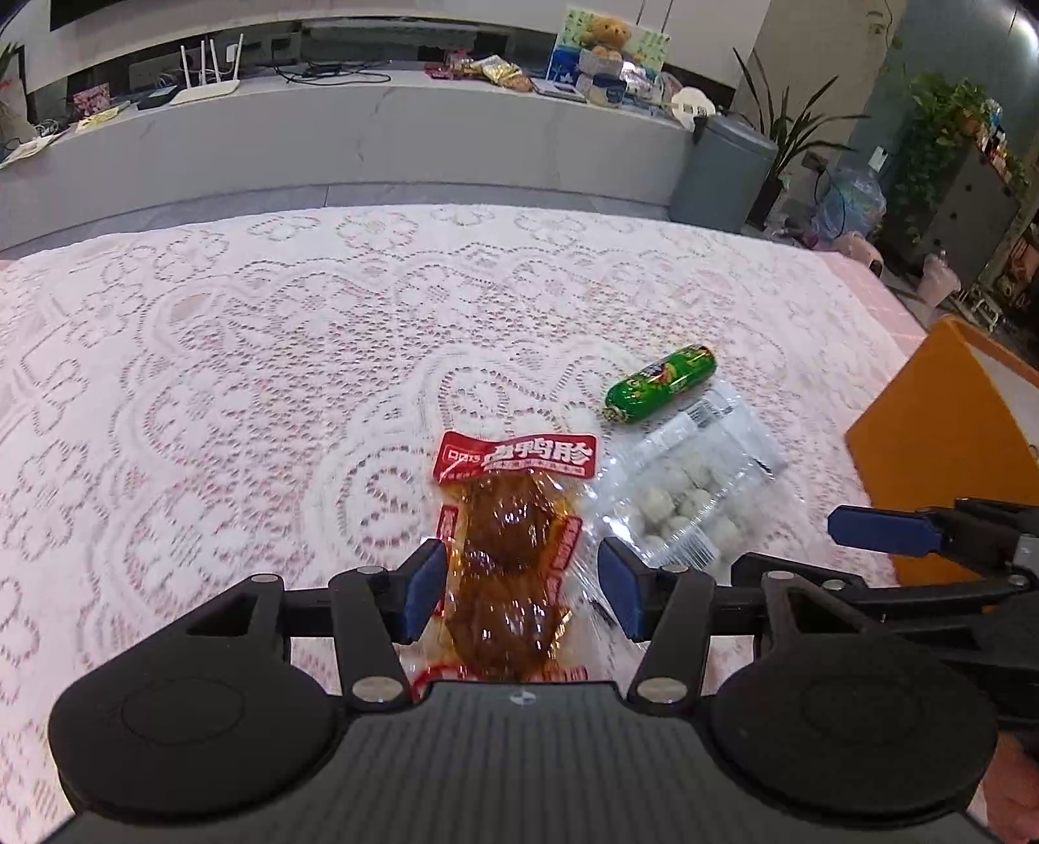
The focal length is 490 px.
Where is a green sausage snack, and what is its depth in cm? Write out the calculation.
Pixel: (650, 388)
Edge pixels: (648, 366), (669, 401)
Size in the image = sqrt((669 - 648)**2 + (401 - 366)**2) = 41 px
Actual size ~ 2.1 cm
Depth = focal length * actual size / size in the image = 490 * 2.1 / 41 = 25.1 cm
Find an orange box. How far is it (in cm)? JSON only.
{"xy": [936, 458], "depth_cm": 19.7}
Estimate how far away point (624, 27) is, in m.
1.091
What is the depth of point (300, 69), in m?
1.018
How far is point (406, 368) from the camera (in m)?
0.240
